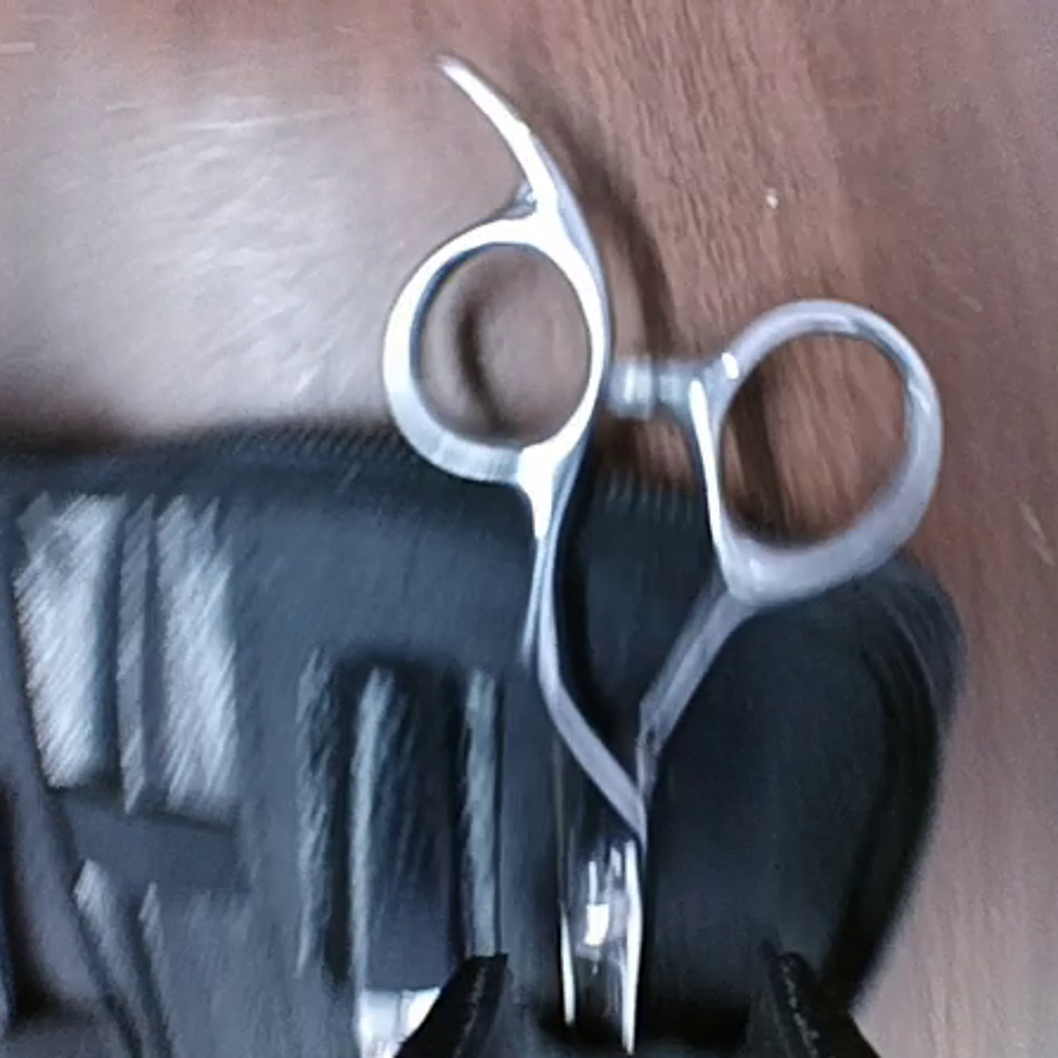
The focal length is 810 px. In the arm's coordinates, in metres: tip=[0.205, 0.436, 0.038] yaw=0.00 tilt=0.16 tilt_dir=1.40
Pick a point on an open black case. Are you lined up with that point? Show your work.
Open black case: at (162, 713)
Where the gripper would land: (630, 932)
Offset right in the picture ≈ -0.062 m
Offset up in the picture ≈ 0.034 m
Picture right, in the arm's axes = (cos(yaw), sin(yaw)) = (cos(0.00), sin(0.00)) = (1.000, 0.000)
Picture up, in the arm's axes = (-sin(yaw), cos(yaw)) = (0.000, 1.000)
Move = offset right * picture right + offset up * picture up = -0.062 * (1.000, 0.000) + 0.034 * (0.000, 1.000) = (-0.062, 0.034) m
Target = tip + move = (0.205, 0.436) + (-0.062, 0.034) = (0.143, 0.470) m
Length of the move = sqrt((-0.062)^2 + 0.034^2) = 0.071 m
Lined up (within 0.02 m)? 0.071 >= 0.02, so no
